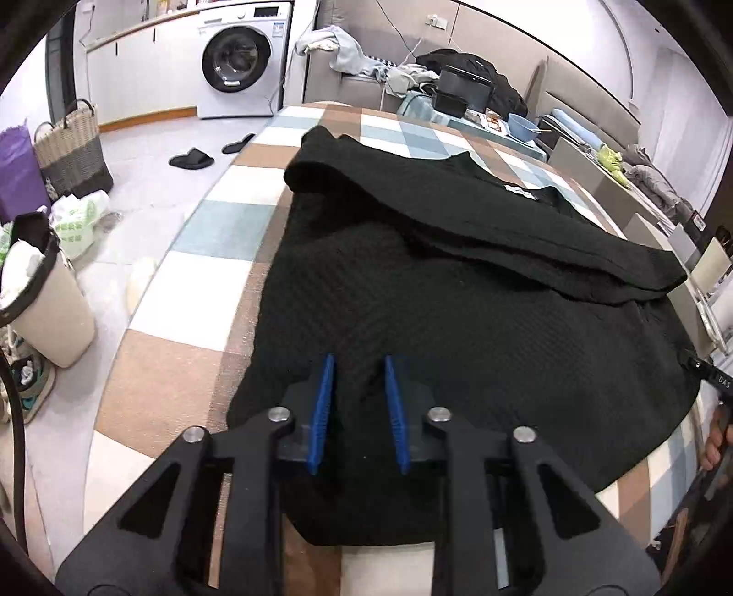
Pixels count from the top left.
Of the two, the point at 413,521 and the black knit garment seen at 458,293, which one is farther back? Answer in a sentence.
The black knit garment seen at 458,293 is the farther one.
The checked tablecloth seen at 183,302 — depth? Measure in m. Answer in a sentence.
The checked tablecloth seen at 183,302 sits about 0.154 m away.
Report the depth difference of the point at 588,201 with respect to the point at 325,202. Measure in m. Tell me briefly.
by 0.261 m
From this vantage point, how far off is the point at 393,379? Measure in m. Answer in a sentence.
I'd estimate 0.102 m.
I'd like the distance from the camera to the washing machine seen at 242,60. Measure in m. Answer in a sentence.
It's roughly 1.337 m from the lens.
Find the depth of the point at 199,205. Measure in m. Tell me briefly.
Roughly 0.216 m from the viewpoint.
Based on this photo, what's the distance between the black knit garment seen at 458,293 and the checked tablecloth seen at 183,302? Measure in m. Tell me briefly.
Around 0.178 m, point to point.
